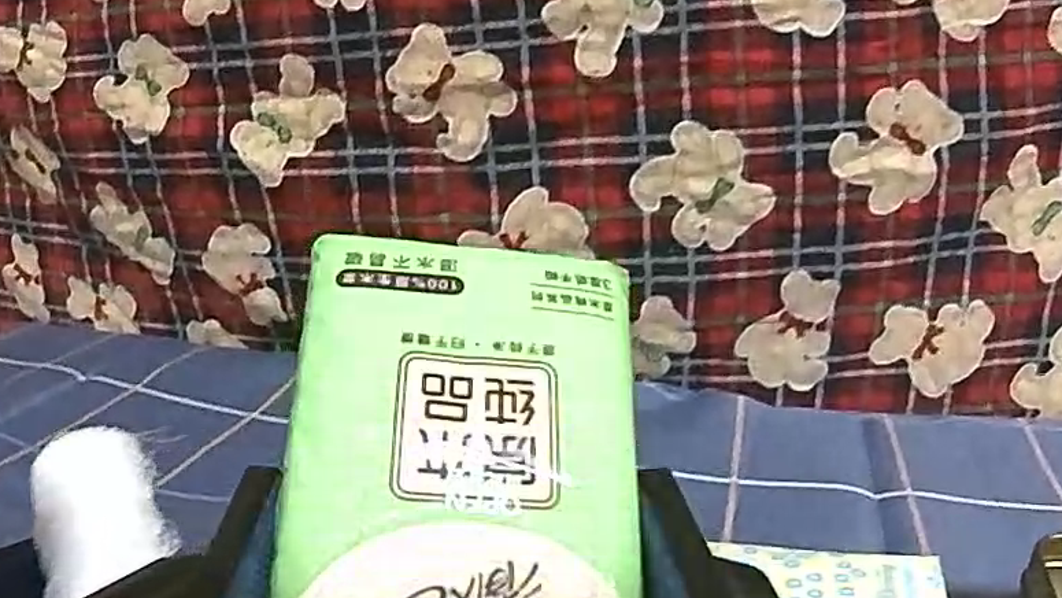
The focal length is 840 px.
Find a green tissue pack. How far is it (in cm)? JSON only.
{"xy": [461, 499], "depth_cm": 10.4}
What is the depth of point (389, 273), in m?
0.121
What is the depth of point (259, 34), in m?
0.474
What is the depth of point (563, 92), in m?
0.439
